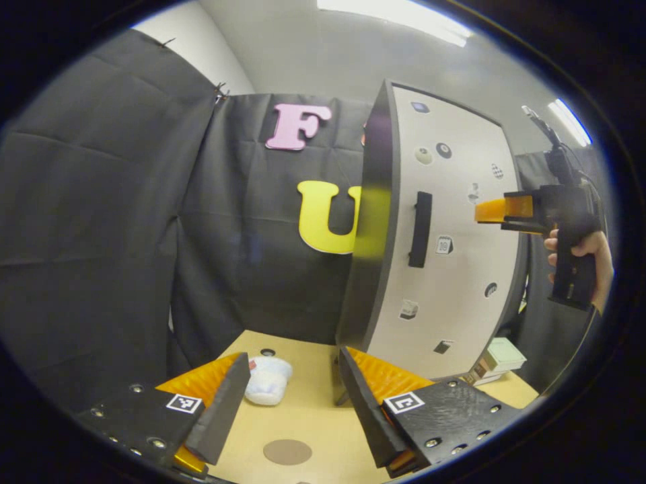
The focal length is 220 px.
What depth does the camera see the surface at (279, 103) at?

91.8 centimeters

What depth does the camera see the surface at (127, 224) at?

51.8 centimeters

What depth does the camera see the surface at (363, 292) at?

52.0 centimeters

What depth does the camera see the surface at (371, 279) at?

47.5 centimeters

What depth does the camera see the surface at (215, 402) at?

6.7 centimeters

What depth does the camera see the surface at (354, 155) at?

94.4 centimeters

